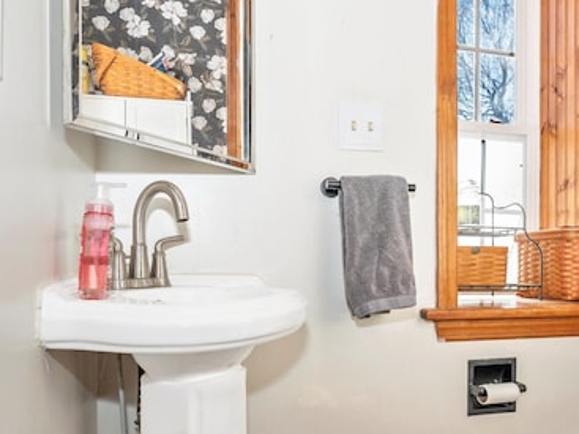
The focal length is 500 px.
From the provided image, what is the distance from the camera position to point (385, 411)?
1413 millimetres

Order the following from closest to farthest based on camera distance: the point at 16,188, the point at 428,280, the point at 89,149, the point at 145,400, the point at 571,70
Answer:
the point at 16,188 → the point at 145,400 → the point at 89,149 → the point at 428,280 → the point at 571,70

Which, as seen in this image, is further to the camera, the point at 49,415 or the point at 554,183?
the point at 554,183

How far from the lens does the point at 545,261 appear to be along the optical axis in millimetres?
1784

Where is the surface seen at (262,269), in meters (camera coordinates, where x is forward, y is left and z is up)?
(1.37, 0.07, -0.15)

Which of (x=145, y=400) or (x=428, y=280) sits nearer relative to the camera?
(x=145, y=400)

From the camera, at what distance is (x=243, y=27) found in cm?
138

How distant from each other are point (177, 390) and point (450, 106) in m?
1.17

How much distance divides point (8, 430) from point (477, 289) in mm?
1447

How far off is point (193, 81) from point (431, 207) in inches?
30.6

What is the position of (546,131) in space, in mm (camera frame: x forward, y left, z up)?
(2094, -1083, 351)

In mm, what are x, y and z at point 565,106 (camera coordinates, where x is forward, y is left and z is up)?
(2025, -1121, 440)

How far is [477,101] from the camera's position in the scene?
2.08 meters

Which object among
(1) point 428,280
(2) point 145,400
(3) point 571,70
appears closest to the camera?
(2) point 145,400

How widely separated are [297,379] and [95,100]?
0.87 metres

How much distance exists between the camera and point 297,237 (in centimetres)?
140

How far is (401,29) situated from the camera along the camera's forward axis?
1.53 metres

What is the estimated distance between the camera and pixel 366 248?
135 cm

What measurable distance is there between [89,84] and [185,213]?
0.33 m

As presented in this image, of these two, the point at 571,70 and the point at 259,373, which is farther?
the point at 571,70

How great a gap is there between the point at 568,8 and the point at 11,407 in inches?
91.2

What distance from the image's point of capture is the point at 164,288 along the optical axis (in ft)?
3.64

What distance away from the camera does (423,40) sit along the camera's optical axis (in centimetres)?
154
